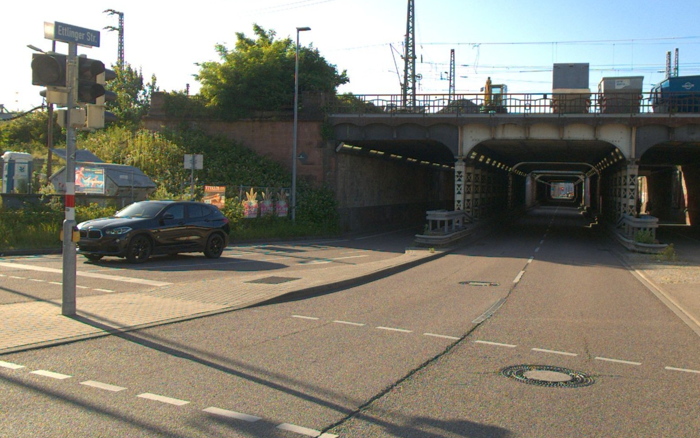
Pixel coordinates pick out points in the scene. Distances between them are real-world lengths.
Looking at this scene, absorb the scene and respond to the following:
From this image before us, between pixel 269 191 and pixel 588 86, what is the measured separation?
669 inches

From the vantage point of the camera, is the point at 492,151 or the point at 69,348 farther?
the point at 492,151

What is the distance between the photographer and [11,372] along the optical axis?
251 inches

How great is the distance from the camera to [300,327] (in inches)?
352

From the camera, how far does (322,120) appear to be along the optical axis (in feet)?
114

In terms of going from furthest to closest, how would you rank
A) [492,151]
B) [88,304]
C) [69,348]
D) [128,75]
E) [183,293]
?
1. [128,75]
2. [492,151]
3. [183,293]
4. [88,304]
5. [69,348]

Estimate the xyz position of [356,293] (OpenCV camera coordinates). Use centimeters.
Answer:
(12, 126, 1267)

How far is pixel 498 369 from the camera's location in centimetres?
690

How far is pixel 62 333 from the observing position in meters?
8.17

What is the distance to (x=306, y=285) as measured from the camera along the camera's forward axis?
41.6ft

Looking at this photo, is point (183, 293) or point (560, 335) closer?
point (560, 335)

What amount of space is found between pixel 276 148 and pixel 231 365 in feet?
96.4

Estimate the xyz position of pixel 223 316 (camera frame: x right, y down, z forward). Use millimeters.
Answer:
(-1706, 1253, 9769)

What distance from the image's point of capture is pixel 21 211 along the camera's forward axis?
22465 millimetres

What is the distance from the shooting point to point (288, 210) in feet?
104

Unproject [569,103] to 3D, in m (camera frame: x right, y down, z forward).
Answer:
(10.50, -5.24, 33.50)

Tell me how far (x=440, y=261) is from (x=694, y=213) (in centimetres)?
3592

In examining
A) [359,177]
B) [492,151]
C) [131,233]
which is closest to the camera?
[131,233]

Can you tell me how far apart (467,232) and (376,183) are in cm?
1089

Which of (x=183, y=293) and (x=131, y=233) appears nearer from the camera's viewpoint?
(x=183, y=293)

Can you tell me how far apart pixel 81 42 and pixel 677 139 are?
28.4 metres

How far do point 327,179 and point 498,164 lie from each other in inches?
676

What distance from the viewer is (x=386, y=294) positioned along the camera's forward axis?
12527mm
